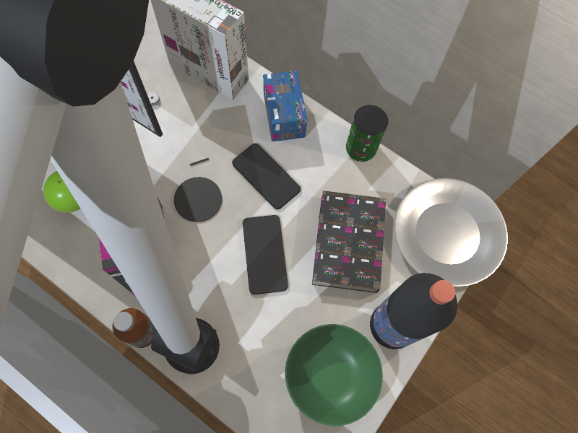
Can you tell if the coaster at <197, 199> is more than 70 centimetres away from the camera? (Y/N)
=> Y
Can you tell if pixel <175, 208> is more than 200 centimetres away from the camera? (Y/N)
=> N
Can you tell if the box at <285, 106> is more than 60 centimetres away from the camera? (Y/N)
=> Y
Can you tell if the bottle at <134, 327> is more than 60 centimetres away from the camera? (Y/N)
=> Y
